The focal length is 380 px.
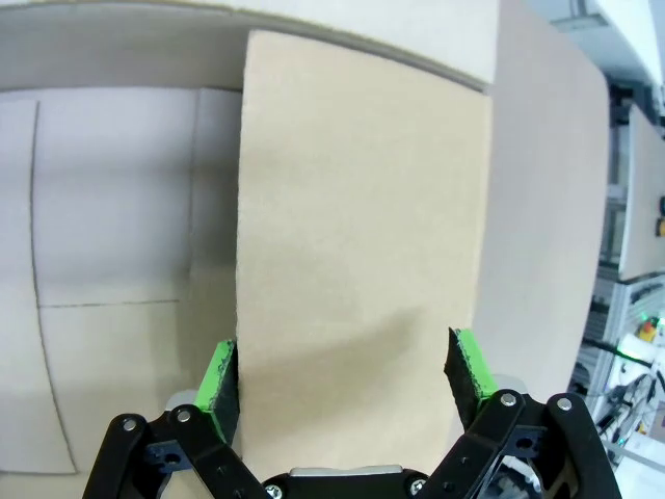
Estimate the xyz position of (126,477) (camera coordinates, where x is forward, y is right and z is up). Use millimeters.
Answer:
(78, -54, -58)

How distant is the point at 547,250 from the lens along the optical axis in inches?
15.74

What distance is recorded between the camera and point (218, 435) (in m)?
0.099

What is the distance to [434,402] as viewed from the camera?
19.1 cm

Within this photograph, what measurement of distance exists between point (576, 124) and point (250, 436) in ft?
1.645

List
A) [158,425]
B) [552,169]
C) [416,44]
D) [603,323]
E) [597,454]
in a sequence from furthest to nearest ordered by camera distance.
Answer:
[603,323] → [552,169] → [416,44] → [158,425] → [597,454]

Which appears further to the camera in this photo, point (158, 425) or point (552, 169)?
point (552, 169)

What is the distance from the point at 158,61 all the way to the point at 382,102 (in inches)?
3.96

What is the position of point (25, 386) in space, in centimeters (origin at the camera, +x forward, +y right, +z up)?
(16.9, -18.9, -7.8)

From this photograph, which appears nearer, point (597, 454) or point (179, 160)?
point (597, 454)

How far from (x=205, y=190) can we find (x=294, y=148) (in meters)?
0.097

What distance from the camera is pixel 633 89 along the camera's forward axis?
64.66 inches

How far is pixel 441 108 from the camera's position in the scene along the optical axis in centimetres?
15.4

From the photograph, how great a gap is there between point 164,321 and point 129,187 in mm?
81

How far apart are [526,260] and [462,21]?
305 mm

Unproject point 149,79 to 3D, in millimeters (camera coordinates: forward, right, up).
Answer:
(164, -94, 92)

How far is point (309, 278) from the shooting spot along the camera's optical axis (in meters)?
0.140

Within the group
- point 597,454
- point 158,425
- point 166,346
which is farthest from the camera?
point 166,346

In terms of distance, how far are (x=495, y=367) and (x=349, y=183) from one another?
1.117ft

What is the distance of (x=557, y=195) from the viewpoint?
395mm

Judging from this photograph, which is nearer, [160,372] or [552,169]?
[160,372]

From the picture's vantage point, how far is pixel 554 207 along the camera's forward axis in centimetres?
39.5

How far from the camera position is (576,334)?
0.495 m
